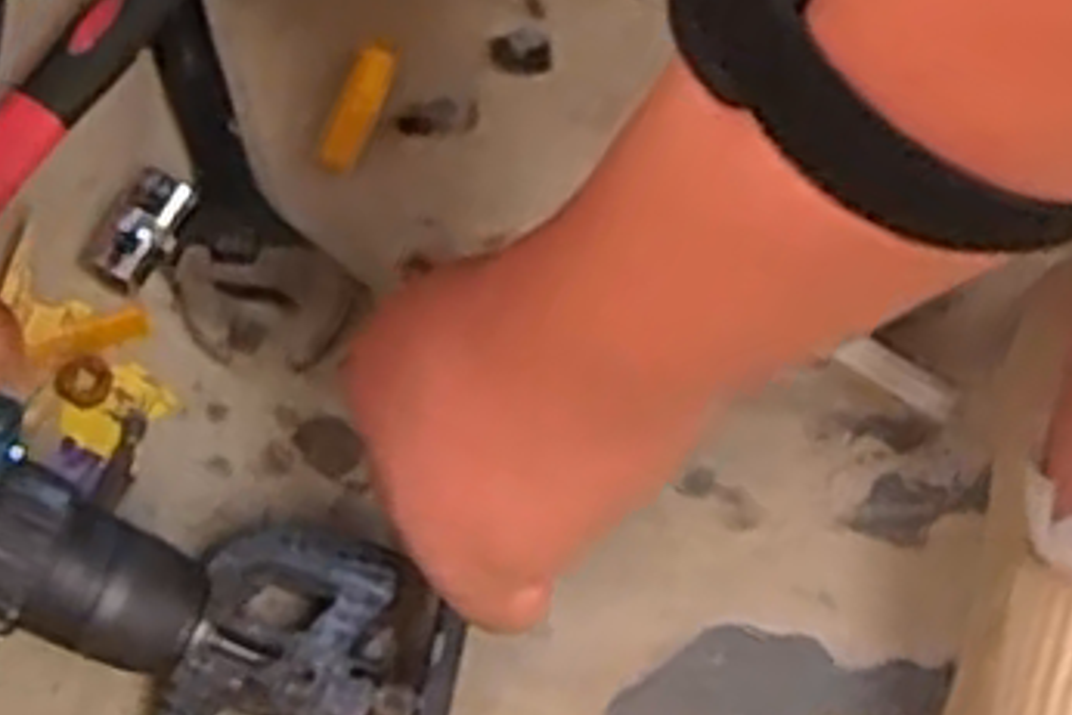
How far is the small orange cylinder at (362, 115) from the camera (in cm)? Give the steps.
Edges: (383, 44), (331, 172)
Real size ≈ 4.7 cm
Size in pixels = √((383 − 331)² + (172 − 44)²) = 138 px
Focal length ≈ 1730 px
Distance = focal length × real size / size in pixels = 1730 × 4.7 / 138 = 58.9 cm
